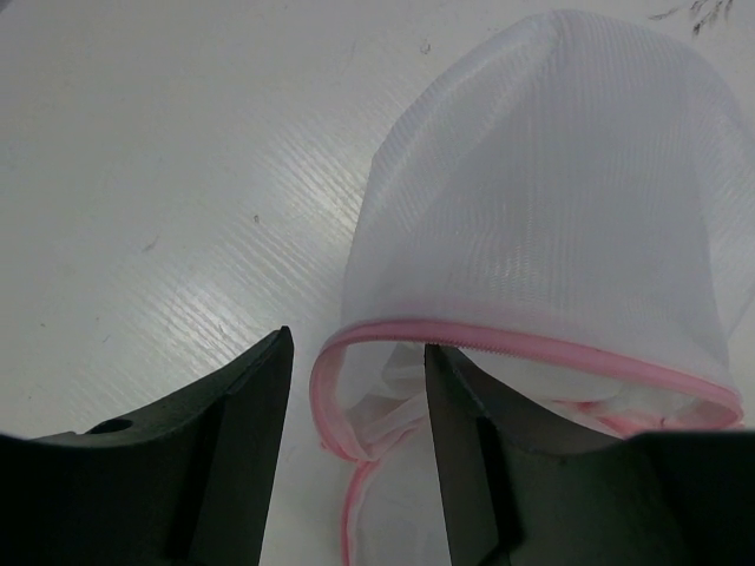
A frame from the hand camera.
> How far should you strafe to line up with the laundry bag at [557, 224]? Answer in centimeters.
Close to 9.2 cm to the right.
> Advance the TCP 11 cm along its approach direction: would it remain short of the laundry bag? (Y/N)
N.
